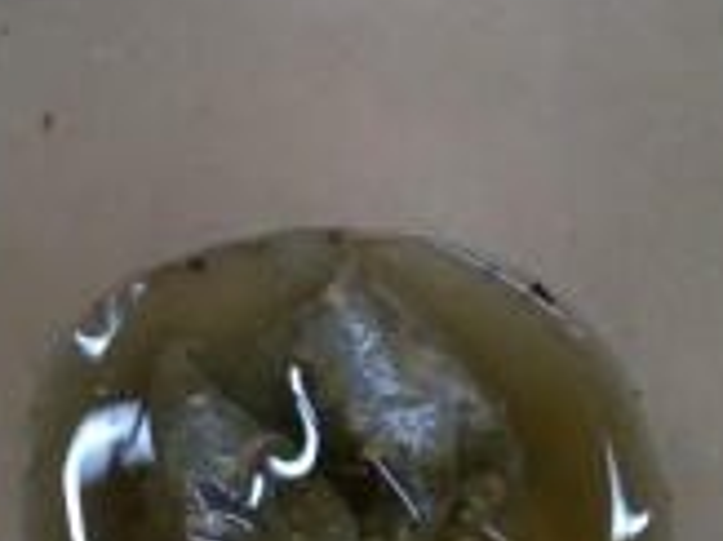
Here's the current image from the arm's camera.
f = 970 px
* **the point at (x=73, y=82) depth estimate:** 0.09 m
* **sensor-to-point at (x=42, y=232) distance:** 0.10 m
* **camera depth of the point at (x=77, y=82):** 0.09 m
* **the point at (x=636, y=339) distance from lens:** 0.11 m
